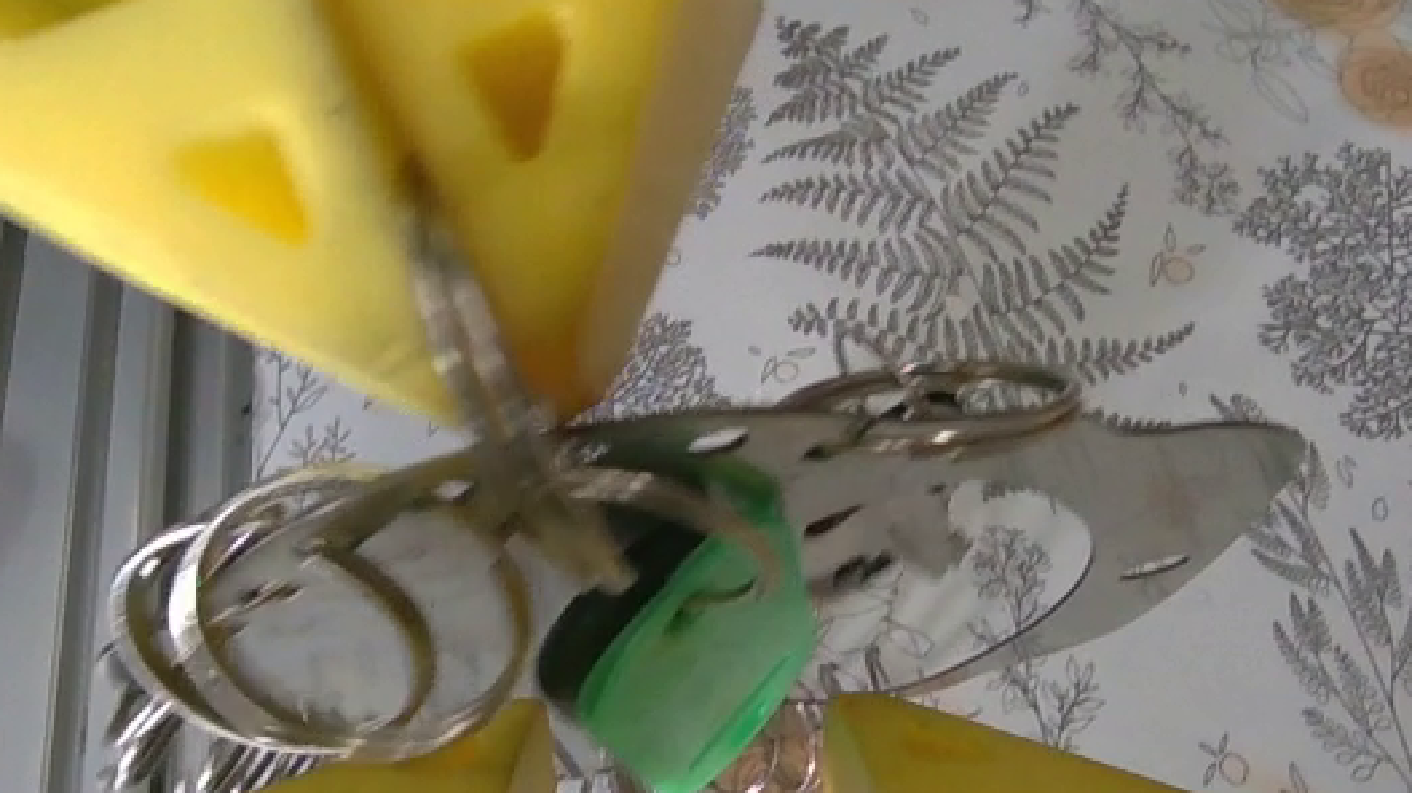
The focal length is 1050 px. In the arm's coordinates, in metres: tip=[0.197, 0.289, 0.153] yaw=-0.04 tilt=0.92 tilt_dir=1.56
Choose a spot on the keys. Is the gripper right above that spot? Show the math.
Keys: at (681, 646)
Where the gripper would land: (689, 752)
Error right in the picture ≈ 0.000 m
Error up in the picture ≈ 0.007 m
Picture right, in the arm's axes = (cos(yaw), sin(yaw)) = (cos(-0.04), sin(-0.04)) = (0.999, -0.040)
Picture up, in the arm's axes = (-sin(yaw), cos(yaw)) = (0.040, 0.999)
Move = error right * picture right + error up * picture up = 0.000 * (0.999, -0.040) + 0.007 * (0.040, 0.999) = (0.000, 0.007) m
New position = tip + move = (0.197, 0.289) + (0.000, 0.007) = (0.197, 0.296) m
Distance to move = sqrt(0.000^2 + 0.007^2) = 0.007 m
Lined up (within 0.02 m)? 0.007 < 0.02, so yes
